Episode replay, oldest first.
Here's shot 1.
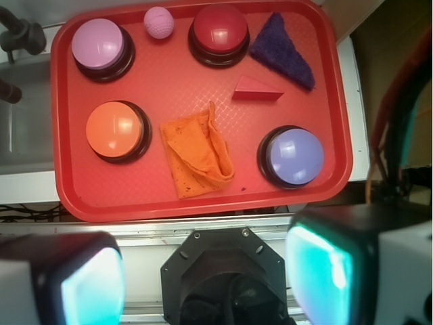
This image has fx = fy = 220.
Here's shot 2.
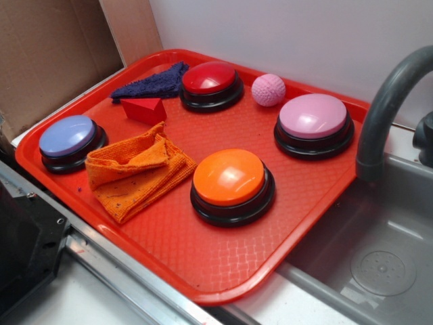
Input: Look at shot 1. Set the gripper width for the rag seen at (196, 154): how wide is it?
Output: 0.079 m
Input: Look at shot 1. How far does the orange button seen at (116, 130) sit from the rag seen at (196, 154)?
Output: 0.104 m
